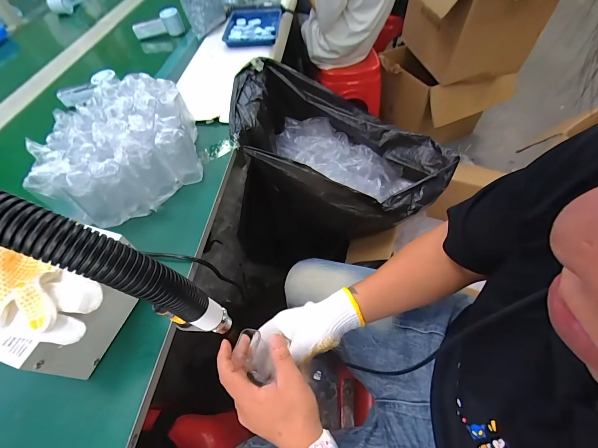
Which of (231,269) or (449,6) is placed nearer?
(231,269)

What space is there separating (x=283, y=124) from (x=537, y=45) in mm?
1181

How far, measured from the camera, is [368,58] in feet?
4.333

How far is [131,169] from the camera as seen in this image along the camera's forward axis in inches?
18.07

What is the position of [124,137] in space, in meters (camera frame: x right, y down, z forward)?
(-0.282, -0.139, 0.455)

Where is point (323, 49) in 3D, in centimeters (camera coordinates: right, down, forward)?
(10.4, -74.9, 120.6)

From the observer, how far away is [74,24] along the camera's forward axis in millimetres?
1208

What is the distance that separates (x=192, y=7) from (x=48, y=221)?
98.7 centimetres

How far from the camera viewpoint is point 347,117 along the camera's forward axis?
786 millimetres

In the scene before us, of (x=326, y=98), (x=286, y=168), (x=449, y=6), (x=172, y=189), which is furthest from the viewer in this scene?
(x=449, y=6)

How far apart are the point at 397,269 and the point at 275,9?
100.7 centimetres

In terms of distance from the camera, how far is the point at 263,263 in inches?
45.54

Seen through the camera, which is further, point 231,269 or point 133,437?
point 231,269

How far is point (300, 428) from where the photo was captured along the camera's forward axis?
0.305m

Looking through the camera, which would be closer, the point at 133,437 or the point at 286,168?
the point at 133,437

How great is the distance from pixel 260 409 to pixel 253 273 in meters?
0.852

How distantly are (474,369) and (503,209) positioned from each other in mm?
168

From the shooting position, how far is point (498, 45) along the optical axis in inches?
45.82

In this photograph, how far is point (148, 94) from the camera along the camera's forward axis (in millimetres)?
541

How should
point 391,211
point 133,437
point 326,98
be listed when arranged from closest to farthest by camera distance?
point 133,437 < point 391,211 < point 326,98

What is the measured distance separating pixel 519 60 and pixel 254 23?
116.5cm

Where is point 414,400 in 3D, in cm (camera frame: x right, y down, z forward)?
(16.5, 25.3, 40.4)

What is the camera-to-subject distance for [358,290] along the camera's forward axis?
0.423 metres
